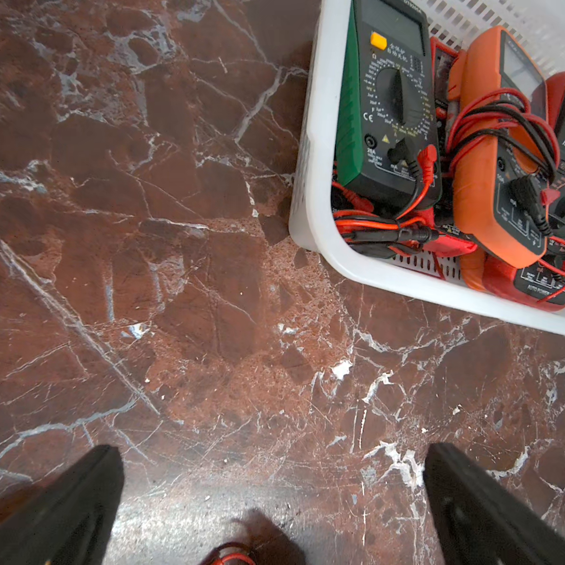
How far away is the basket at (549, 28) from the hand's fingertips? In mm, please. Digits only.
409
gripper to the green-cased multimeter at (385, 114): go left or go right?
right
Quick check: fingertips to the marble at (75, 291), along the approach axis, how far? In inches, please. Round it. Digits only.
5
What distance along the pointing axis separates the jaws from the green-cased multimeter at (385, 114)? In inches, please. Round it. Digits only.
7
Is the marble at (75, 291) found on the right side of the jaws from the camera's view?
No
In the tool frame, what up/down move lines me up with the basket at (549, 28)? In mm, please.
up: 149
